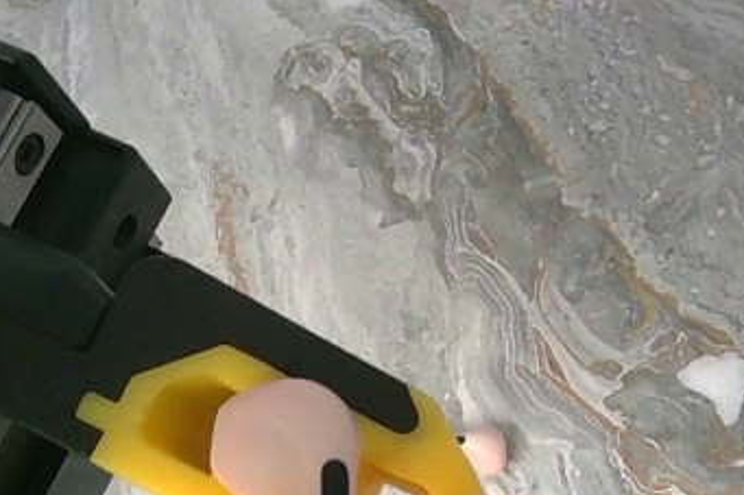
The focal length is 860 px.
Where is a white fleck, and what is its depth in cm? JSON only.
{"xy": [716, 384], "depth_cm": 26.0}
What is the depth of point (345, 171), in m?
0.35
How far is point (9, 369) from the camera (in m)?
0.10
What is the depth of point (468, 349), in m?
0.31
